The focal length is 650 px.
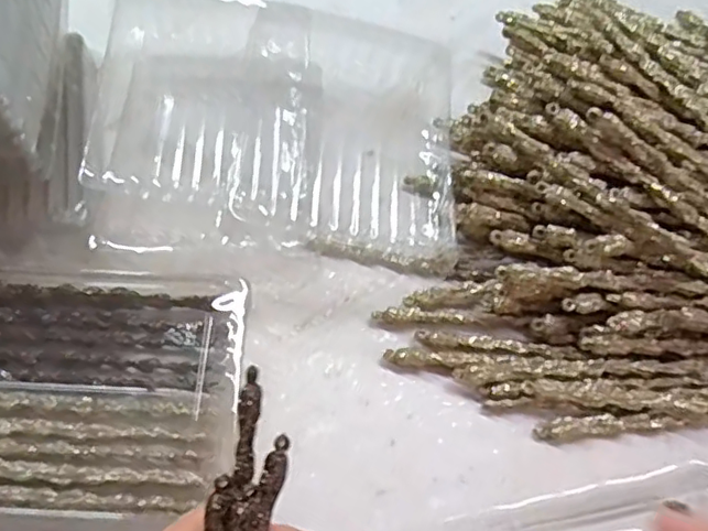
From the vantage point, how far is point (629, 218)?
36.7cm

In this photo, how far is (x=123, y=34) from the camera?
1.442ft

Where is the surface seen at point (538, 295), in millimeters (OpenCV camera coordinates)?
(109, 18, 394)

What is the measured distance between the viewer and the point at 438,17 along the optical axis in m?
0.552

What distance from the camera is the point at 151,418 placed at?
1.150 feet

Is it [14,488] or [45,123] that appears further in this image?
[45,123]

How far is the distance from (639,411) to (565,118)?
0.170 metres

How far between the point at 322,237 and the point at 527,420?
159 millimetres

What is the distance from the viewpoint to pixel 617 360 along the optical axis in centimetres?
38.7

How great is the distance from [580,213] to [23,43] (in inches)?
13.33

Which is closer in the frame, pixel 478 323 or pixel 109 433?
pixel 109 433

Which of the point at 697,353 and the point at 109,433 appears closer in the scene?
the point at 109,433

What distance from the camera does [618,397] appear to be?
373 millimetres

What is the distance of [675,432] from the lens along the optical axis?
387 mm

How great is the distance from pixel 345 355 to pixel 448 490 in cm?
9.3

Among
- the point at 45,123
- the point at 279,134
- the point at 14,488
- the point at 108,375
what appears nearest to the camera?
the point at 14,488

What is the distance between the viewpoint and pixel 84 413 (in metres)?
0.345

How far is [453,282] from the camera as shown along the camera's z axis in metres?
0.410

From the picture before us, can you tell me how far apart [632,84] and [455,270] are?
157mm

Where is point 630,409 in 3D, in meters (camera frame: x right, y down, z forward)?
(0.155, 0.081, 0.380)

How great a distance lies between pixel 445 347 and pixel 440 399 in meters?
0.030

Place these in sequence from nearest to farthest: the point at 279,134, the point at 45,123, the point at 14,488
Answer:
the point at 14,488 < the point at 45,123 < the point at 279,134

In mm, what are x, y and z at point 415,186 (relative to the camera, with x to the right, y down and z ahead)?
(42, -55, 451)
